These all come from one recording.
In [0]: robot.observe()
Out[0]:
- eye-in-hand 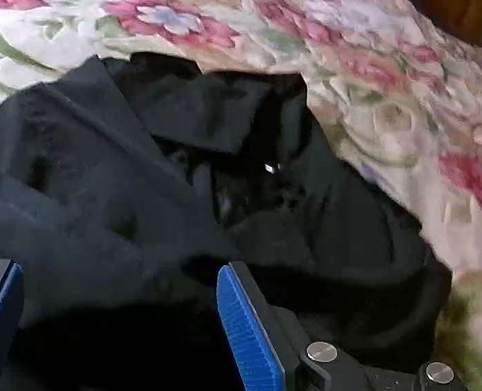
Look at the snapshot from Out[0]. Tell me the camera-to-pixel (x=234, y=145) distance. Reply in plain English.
Around 14.2 inches.

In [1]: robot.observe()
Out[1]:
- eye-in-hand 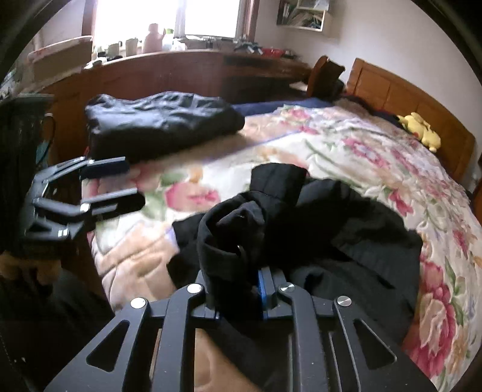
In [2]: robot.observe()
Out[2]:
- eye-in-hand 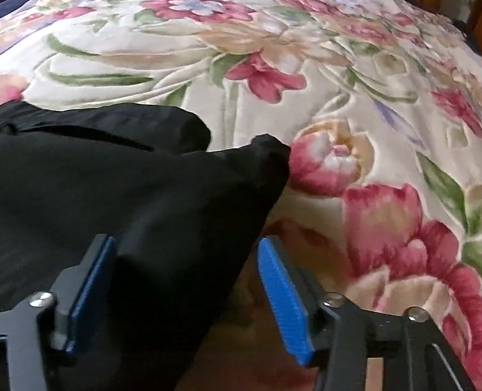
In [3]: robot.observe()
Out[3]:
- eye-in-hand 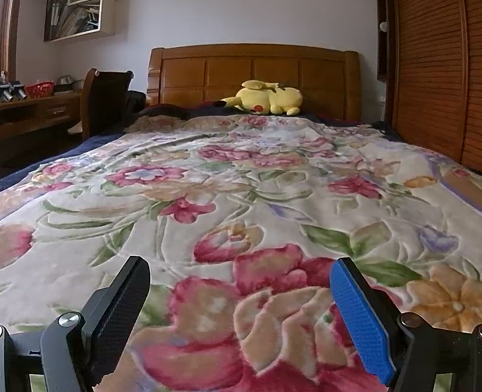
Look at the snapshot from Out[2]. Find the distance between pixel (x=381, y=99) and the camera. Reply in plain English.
14.4 inches, roughly.

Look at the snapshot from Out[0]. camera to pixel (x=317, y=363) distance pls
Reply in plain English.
About 3.2 inches from the camera.

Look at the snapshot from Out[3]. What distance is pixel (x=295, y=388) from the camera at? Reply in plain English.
Its depth is about 7.3 inches.

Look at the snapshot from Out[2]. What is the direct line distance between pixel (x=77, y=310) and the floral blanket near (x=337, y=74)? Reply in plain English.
Roughly 15.9 inches in a straight line.

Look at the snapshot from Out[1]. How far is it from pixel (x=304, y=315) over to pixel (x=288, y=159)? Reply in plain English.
They're about 17.2 inches apart.

